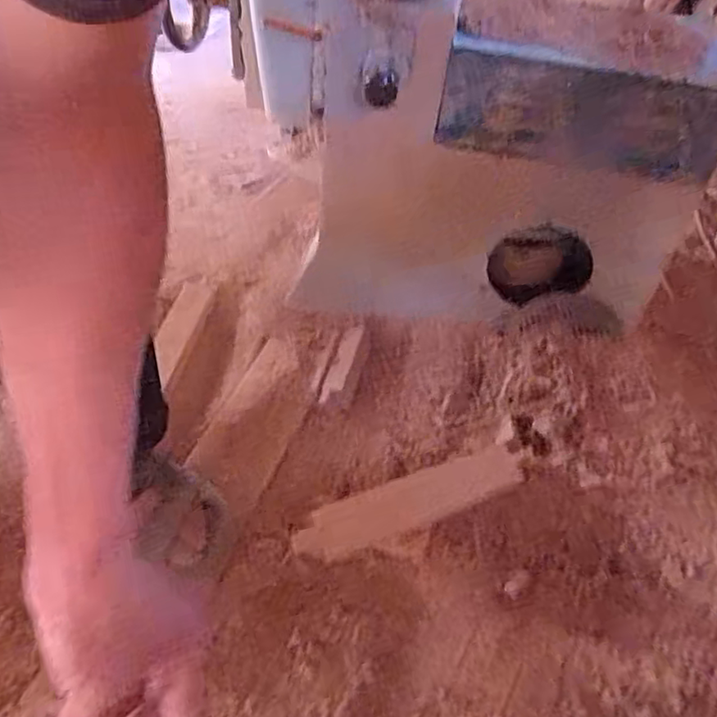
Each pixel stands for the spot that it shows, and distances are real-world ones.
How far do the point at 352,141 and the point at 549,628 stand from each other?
0.63 metres

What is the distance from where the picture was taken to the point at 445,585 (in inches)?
30.34

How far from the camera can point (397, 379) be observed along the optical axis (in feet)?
3.00

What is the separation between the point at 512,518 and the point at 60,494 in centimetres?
59.8

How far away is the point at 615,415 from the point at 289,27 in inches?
26.56

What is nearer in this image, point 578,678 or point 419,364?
point 578,678

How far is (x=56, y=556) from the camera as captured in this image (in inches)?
13.19

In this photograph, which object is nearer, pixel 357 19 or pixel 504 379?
pixel 357 19

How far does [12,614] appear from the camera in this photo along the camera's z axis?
27.34 inches

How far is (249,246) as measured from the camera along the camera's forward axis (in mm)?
1222

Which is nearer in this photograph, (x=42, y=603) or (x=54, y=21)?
(x=54, y=21)

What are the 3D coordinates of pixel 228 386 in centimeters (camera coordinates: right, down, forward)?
(-19.5, 4.0, 95.0)

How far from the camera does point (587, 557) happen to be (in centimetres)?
78.8

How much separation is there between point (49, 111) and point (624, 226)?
2.582ft

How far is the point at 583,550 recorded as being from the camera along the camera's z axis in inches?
31.20

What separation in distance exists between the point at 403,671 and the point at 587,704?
0.19 metres

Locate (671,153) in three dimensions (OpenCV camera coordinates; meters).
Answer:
(0.398, -0.262, 0.803)

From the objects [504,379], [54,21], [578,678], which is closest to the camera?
[54,21]

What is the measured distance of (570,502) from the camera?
32.15 inches

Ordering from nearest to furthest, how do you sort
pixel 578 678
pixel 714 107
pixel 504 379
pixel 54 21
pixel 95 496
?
pixel 54 21
pixel 95 496
pixel 578 678
pixel 714 107
pixel 504 379

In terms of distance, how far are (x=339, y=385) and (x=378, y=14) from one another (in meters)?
0.47

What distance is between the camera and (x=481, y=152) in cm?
80.8

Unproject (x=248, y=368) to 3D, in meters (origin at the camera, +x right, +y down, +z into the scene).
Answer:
(-0.167, 0.014, 0.965)
